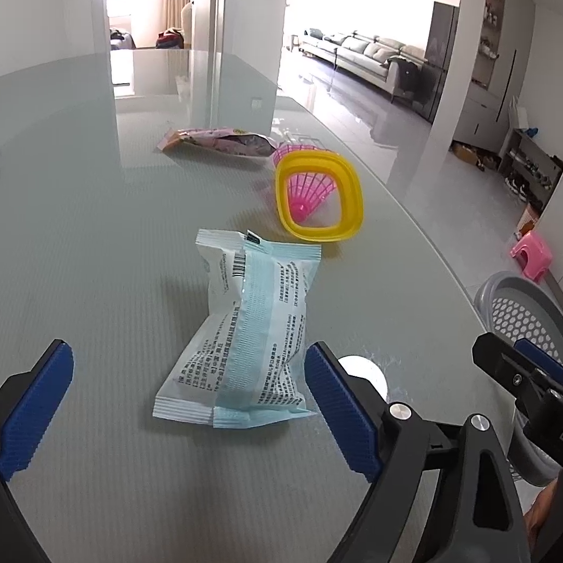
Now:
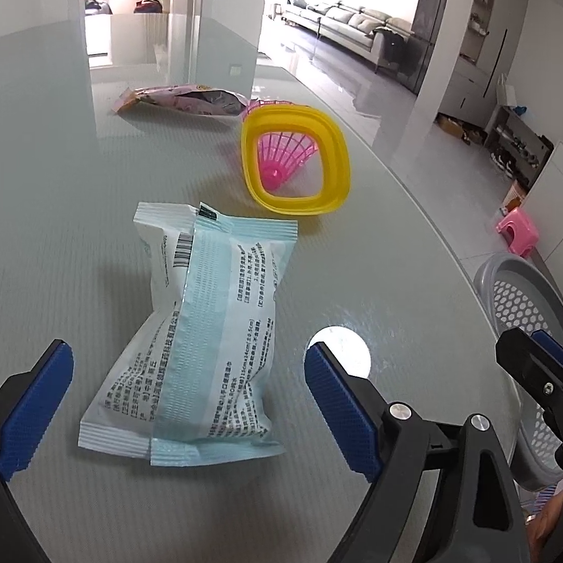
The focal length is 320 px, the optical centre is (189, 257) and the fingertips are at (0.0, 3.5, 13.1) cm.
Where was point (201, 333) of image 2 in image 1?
[255, 322]
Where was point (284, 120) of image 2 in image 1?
[309, 162]
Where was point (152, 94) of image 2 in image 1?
[194, 136]
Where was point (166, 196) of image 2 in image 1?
[216, 225]
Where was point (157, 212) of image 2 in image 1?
[215, 237]
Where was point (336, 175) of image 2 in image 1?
[351, 208]
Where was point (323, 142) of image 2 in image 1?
[341, 181]
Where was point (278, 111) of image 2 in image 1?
[304, 155]
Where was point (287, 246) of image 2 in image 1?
[314, 264]
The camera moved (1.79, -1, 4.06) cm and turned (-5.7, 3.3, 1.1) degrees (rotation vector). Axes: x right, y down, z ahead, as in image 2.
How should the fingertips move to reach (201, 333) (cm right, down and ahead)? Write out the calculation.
Match in image 1: (255, 322)
Lens distortion: small
Without the rotation = (255, 322) rotated by (5.7, -3.3, -1.1) degrees = (236, 288)
Disparity in y = 288 - 333 = -45 px
Pixels from centre = 288 - 257 = 31 px
Depth = (focal length * move down - pixels from centre * move ahead) / disparity = (320 * (-1) - 31 * 4.06) / (-45) = (-320 - 125.86) / (-45) = -445.86 / (-45) = 9.9 cm
Right of the camera = (x - centre x) * depth / focal length = (201 - 189) * 9.9 / 320 = 0.4 cm
Down from the camera = (y - centre y) * depth / focal length = (333 - 257) * 9.9 / 320 = 2.4 cm
Offset = (right, down, depth) - fingertips = (0.4, 2.4, 9.9) - (0.0, 3.5, 13.1) = (0.4, -1.1, -3.2) cm
Between the fingers? no
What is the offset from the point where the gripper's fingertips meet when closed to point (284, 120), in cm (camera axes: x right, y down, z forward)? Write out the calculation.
Match in image 1: (309, 162)
Lens distortion: too large to triangulate
Estimated depth ≈ 18.4 cm
Right of the camera ≈ 6.0 cm
Down from the camera ≈ -8.7 cm
Offset = (right, down, depth) - fingertips = (6.0, -8.7, 18.4) - (0.0, 3.5, 13.1) = (6.0, -12.2, 5.3) cm
Between the fingers? no
